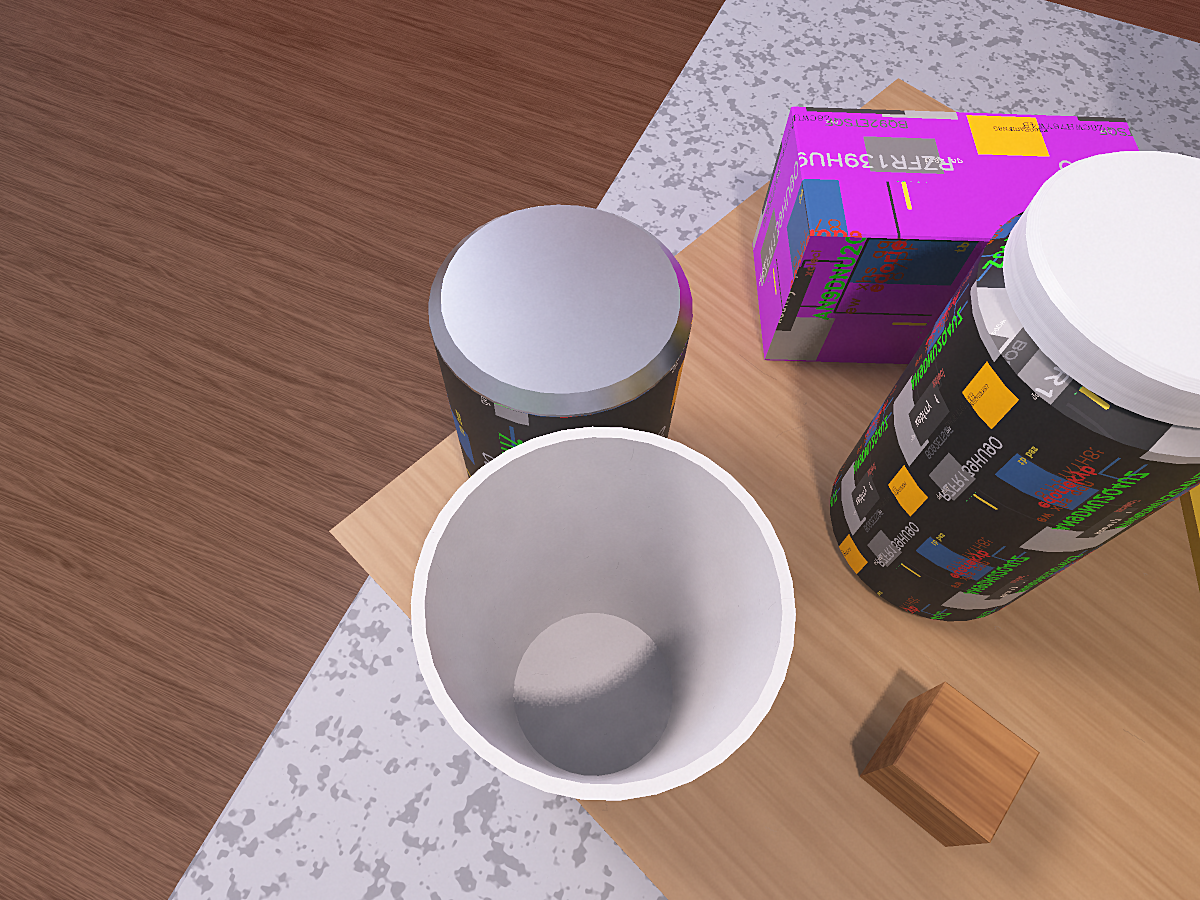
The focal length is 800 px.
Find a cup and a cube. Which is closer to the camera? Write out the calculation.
Cup: pixel (603, 613), depth ≈ 28.6 cm
Cube: pixel (950, 767), depth ≈ 23.8 cm
Compare the depths: 23.8 < 28.6
Closer to the camera: cube
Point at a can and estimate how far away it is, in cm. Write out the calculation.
Pixel: (558, 328)
Edges: (437, 355), (692, 303)
Size in the image = sqrt((692 - 437)^2 + (355 - 303)^2) = 260 px
True size ≈ 7.1 cm
Depth = focal length * true size / size in the image = 800 * 7.1 / 260 = 21.8 cm
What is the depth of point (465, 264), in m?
0.224
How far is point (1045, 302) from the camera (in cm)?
17.4
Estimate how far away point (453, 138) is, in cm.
132.0
